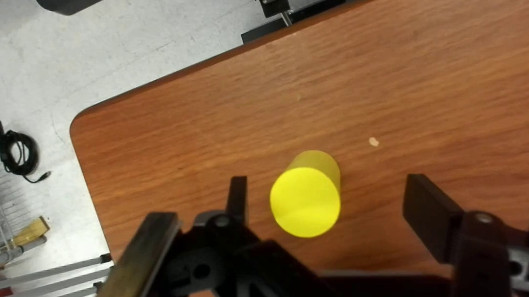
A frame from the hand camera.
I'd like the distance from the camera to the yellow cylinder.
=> 0.147 metres
